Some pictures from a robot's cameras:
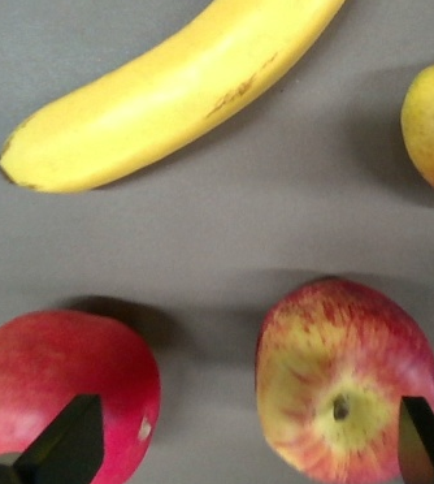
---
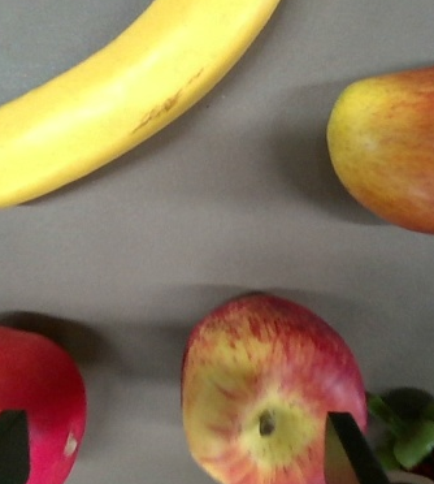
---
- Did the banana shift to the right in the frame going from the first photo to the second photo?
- No
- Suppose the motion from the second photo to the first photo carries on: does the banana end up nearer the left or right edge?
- Right
